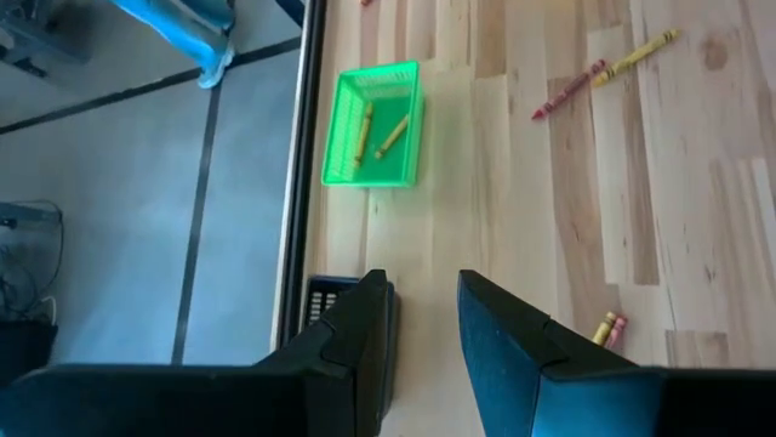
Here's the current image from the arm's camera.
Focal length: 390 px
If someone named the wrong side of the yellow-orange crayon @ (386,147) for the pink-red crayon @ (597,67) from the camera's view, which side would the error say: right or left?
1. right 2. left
2. left

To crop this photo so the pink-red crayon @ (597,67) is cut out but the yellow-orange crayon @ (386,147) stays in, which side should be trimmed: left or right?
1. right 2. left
1. right

